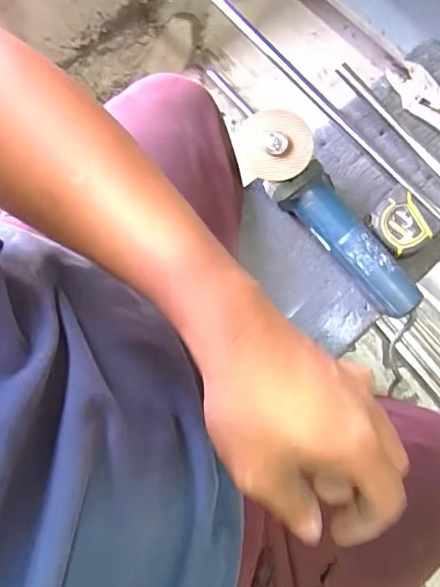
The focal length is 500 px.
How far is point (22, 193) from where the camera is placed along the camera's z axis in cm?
30.8

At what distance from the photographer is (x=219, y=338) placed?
0.27m

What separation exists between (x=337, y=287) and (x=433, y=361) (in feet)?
1.43

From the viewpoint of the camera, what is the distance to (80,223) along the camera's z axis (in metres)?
0.30

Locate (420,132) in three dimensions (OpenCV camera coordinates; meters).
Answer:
(0.281, -0.227, 0.642)

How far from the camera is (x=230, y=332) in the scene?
0.900 ft

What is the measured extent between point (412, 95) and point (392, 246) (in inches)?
8.97

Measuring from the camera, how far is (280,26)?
1174 millimetres

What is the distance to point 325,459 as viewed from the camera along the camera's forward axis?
27.7 centimetres

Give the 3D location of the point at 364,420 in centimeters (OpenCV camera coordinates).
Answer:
(8.3, 6.7, 28.4)

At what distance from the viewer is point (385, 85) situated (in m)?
0.65

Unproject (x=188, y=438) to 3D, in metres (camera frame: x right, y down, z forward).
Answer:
(-0.015, 0.084, 0.332)

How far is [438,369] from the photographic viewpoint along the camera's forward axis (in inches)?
37.83

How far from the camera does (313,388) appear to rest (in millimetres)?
278
